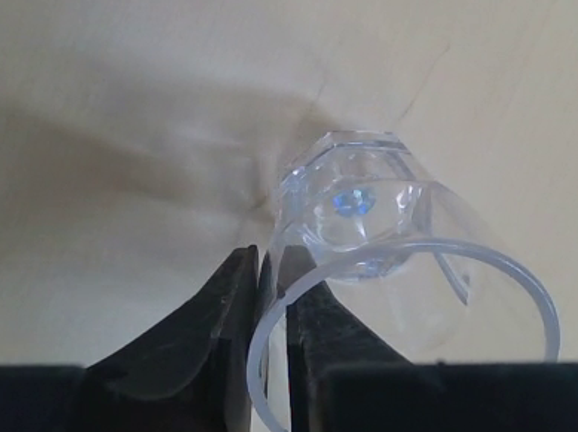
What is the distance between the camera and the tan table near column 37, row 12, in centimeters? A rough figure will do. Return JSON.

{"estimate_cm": 14}

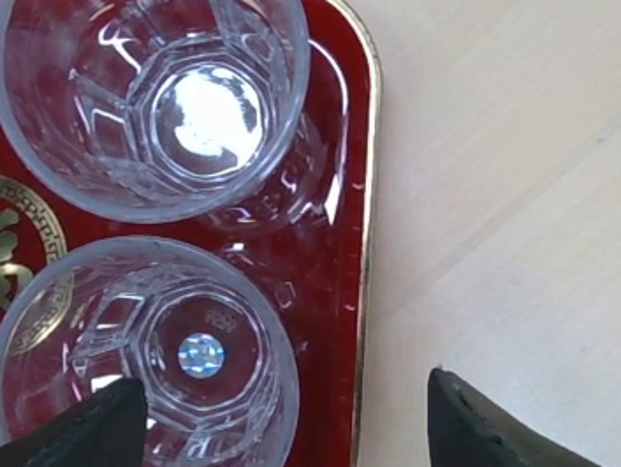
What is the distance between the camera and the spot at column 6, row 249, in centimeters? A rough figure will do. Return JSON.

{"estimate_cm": 21}

